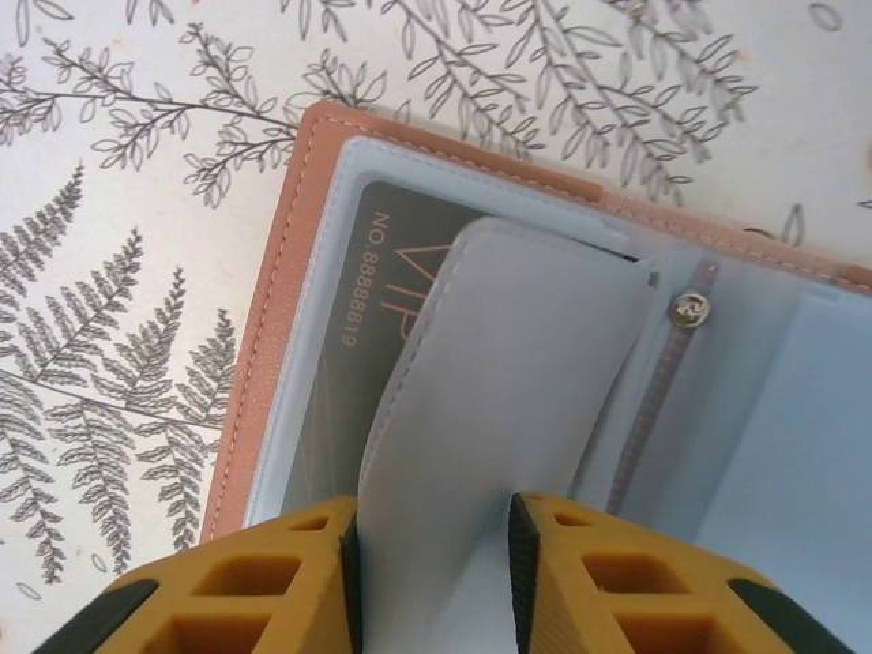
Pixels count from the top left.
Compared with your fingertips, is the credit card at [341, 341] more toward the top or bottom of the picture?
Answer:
The credit card at [341, 341] is closer to the top edge than the fingertips.
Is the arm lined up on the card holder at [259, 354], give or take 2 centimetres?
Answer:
no
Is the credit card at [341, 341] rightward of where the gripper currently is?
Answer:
no
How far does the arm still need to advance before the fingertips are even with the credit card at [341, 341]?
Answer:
2.1 centimetres.
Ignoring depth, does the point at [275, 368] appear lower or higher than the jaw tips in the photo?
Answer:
In the photo, the point at [275, 368] appears higher than the jaw tips.
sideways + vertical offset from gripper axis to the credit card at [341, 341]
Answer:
You'd move 1.9 centimetres left and 2.4 centimetres up.
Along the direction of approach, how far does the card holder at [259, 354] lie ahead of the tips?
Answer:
Close to 3.0 centimetres.
